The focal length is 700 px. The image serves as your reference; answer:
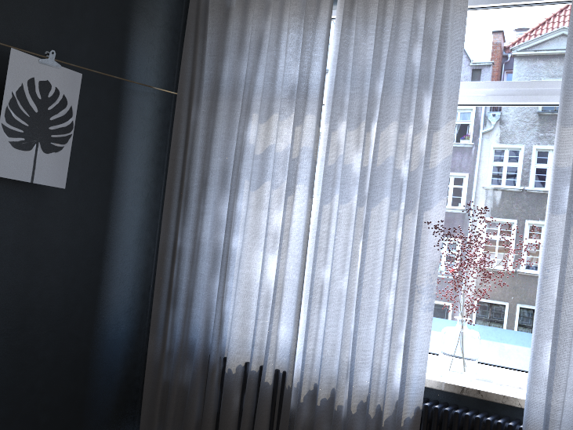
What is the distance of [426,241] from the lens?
3.03 metres

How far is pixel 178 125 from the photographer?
153 inches

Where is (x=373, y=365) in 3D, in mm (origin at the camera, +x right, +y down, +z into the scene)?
(391, 674, 3095)

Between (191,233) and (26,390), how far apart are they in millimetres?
1131

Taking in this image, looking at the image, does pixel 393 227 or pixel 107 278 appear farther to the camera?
pixel 107 278

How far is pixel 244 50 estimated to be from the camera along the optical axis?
3730 millimetres

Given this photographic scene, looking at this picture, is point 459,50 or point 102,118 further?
point 102,118

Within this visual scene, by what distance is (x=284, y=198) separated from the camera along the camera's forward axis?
3.45 m

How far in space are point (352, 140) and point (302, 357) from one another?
1.05m

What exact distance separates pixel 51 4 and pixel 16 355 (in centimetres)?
169

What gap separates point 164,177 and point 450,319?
1862mm

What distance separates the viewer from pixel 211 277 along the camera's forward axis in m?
3.68

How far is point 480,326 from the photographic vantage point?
3290 mm

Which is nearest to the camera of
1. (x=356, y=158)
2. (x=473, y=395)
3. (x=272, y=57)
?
(x=473, y=395)

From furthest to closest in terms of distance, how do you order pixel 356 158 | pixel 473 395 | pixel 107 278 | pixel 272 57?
pixel 107 278
pixel 272 57
pixel 356 158
pixel 473 395

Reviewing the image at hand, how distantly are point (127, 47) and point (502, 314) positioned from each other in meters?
2.40

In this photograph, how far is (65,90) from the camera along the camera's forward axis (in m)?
3.37

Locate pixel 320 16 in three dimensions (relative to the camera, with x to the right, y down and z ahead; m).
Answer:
(0.17, -0.99, 3.50)

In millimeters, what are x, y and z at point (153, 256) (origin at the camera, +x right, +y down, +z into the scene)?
(-786, 248, 4121)

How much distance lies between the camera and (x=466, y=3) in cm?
307

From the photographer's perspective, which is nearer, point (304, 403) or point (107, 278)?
point (304, 403)

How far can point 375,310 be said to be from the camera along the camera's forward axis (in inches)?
125

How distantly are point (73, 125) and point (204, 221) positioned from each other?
0.84 metres
